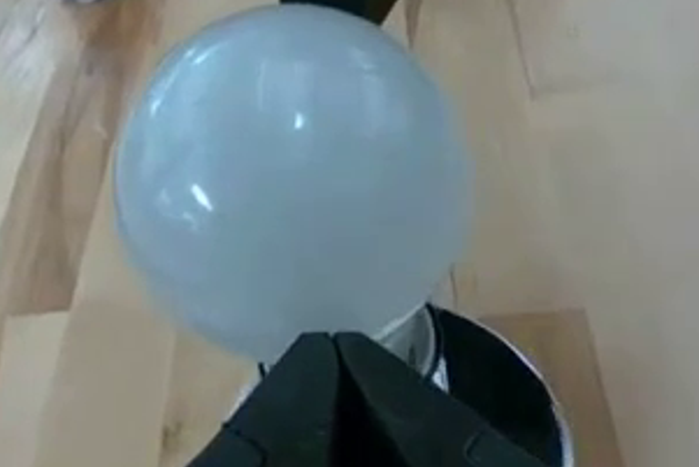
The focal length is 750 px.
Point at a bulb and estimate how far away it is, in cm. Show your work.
Pixel: (291, 168)
Endpoints: (119, 218), (461, 140)
Apparent size = √((461 - 119)² + (218 - 140)²) = 351 px
Physical size ≈ 6.2 cm
Distance from the camera = focal length · physical size / apparent size = 750 · 6.2 / 351 = 13.2 cm
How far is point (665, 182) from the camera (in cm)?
25.8
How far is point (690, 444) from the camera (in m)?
0.204
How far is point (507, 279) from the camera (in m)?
0.250
